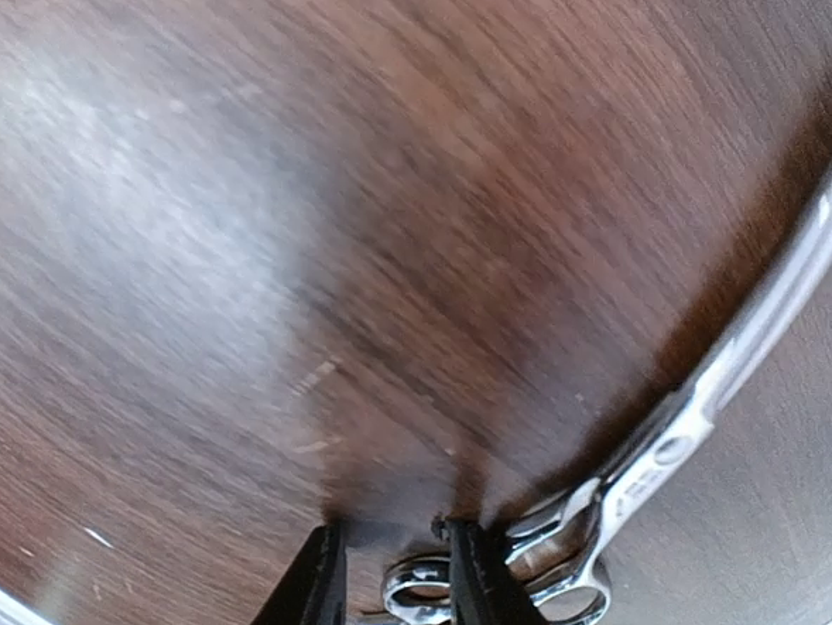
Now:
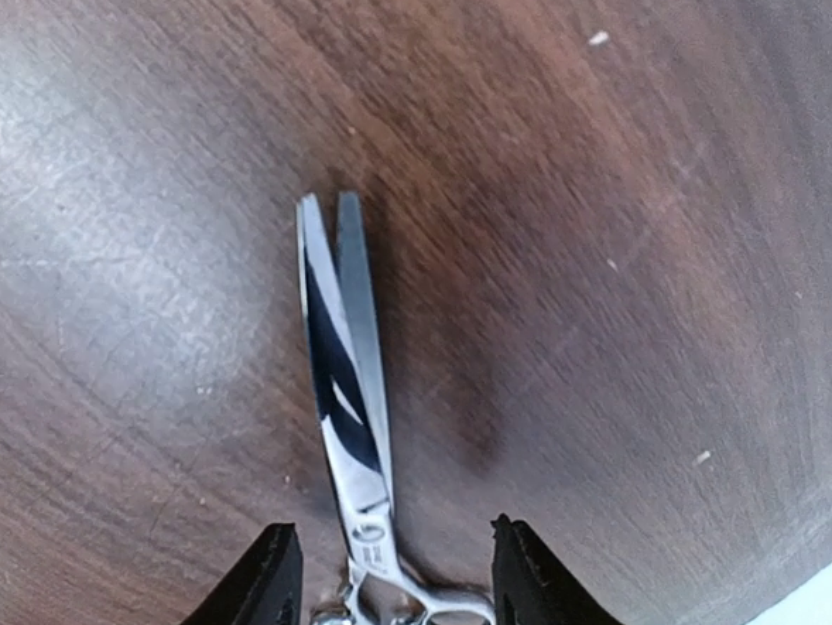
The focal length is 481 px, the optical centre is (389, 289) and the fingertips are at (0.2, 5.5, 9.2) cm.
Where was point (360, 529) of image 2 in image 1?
[665, 444]
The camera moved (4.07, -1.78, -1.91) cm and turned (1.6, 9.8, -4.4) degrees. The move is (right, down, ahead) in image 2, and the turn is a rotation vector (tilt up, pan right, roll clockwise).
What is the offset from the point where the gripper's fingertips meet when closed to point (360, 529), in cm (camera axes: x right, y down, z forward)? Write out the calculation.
In image 1: (665, 444)
Lens distortion: too large to triangulate
Depth by eye ≈ 9.5 cm
Right of the camera ≈ -0.6 cm
Down from the camera ≈ 5.2 cm
From the fingertips = (right, down, depth) − fingertips = (-0.6, 5.2, 9.5) − (0.2, 5.5, 9.2) = (-0.8, -0.3, 0.3) cm
Between the fingers? yes
